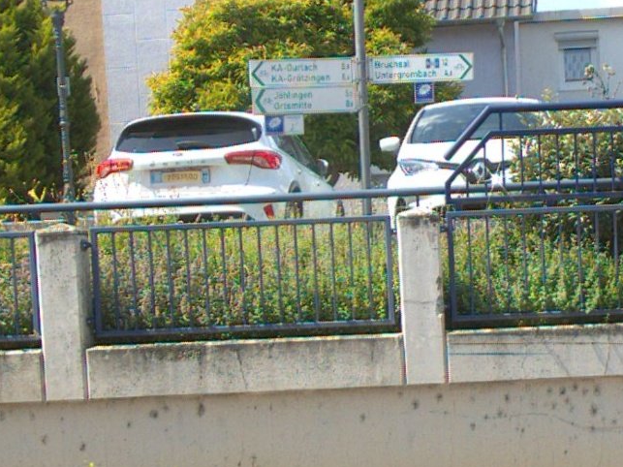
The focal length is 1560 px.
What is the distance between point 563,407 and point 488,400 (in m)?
0.53

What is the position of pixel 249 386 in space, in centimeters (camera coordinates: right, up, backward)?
(-44, -103, -1112)

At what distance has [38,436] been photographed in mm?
11337

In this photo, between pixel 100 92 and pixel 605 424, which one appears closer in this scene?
pixel 605 424

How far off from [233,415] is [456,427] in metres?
1.60

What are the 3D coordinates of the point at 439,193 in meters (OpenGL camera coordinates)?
(0.93, 0.28, -11.43)

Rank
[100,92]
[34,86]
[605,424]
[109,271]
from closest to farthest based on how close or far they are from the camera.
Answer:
[605,424]
[109,271]
[34,86]
[100,92]

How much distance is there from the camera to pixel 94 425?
1130 centimetres

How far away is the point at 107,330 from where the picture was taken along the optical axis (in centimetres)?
1143

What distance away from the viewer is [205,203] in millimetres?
11577

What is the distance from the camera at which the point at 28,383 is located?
443 inches

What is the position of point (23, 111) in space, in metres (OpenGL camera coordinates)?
(-4.97, 1.99, -27.89)

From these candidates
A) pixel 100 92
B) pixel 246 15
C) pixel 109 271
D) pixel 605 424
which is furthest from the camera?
pixel 100 92

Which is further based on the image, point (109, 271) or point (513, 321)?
point (109, 271)

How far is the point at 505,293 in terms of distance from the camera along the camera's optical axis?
11.1 m

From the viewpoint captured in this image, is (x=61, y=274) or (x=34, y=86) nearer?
(x=61, y=274)

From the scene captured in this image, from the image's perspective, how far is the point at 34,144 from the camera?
90.6 ft

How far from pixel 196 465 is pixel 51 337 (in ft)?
4.38

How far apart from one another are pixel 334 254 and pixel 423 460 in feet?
6.12

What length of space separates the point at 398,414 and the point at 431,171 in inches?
115

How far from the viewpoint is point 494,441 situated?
1109 centimetres

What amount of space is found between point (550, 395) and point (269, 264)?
2.49m

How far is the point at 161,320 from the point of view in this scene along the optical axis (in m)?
11.4
